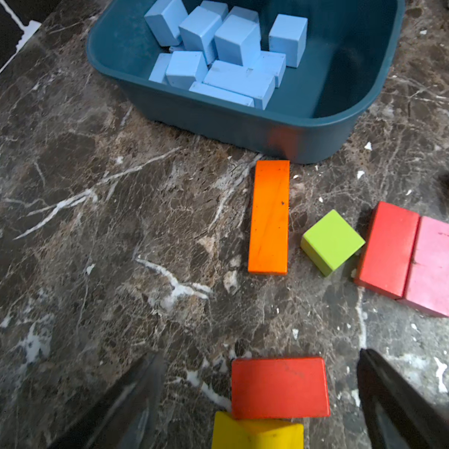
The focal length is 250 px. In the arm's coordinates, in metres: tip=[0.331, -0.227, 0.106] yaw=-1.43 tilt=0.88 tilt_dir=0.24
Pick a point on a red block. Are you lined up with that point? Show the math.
Red block: pixel (280, 386)
Going straight down, the gripper lands at: (272, 347)
Error right in the picture ≈ 0.006 m
Error up in the picture ≈ -0.020 m
Picture right, in the arm's axes = (cos(yaw), sin(yaw)) = (cos(-1.43), sin(-1.43)) = (0.140, -0.990)
Picture up, in the arm's axes = (-sin(yaw), cos(yaw)) = (0.990, 0.140)
Move = error right × picture right + error up × picture up = 0.006 × (0.140, -0.990) + (-0.020) × (0.990, 0.140) = (-0.019, -0.009) m
Target = tip + move = (0.331, -0.227) + (-0.019, -0.009) = (0.312, -0.236) m
Distance to move = √((-0.019)² + (-0.009)²) = 0.021 m
Lined up (within 0.02 m)? 0.021 ≥ 0.02, so no
